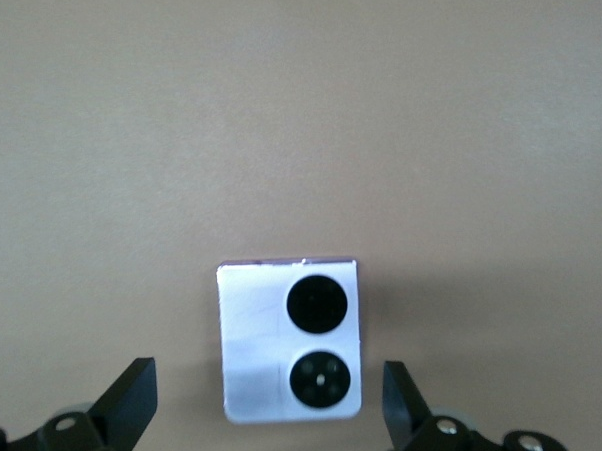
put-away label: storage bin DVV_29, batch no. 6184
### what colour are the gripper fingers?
the gripper fingers are black.

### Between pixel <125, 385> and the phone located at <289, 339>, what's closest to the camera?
pixel <125, 385>

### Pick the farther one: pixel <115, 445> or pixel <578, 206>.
pixel <578, 206>

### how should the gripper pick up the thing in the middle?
gently by its sides, without scratching the face

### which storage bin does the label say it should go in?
it should go in storage bin DVV_29.

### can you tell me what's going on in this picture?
a small, shiny squarish object with two dark round circles on it, like a folded flip phone, is lying on a plain surface. the two fingers of a gripper reach in from the bottom corners, one on each side of it. nothing else is sitting on the surface.

